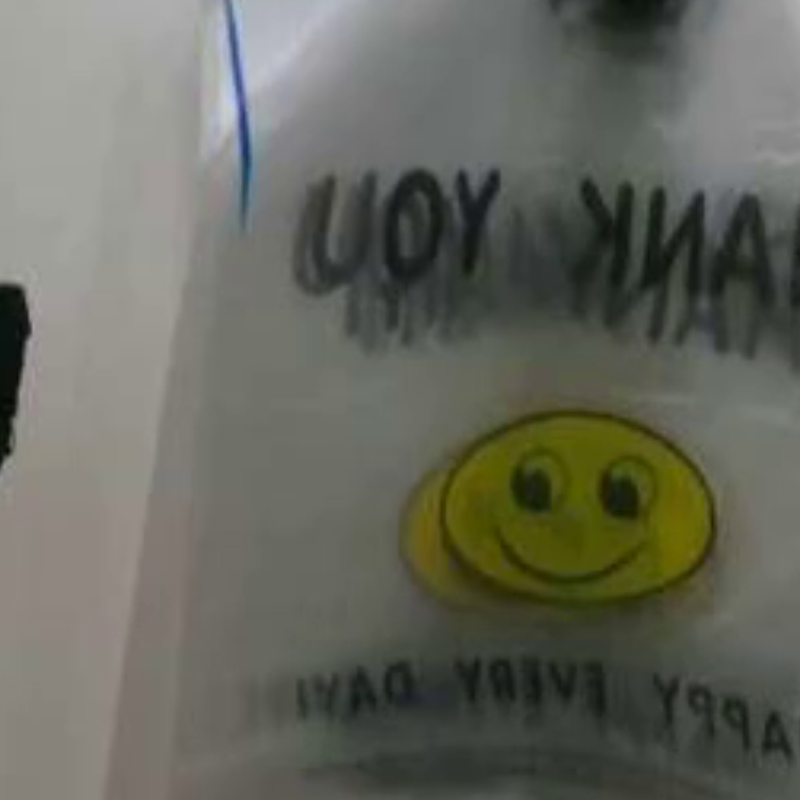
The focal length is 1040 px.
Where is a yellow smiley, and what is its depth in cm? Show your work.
Location: (578, 508)
Opposite edges: (409, 508), (712, 508)
Span in pixels = 712 − 409 = 303 px
Physical span ≈ 12.0 cm
Depth = focal length × physical span ÷ span in pixels = 1040 × 12.0 ÷ 303 = 41.2 cm
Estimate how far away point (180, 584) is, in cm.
35.7
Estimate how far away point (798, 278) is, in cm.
39.0
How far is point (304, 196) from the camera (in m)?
0.340
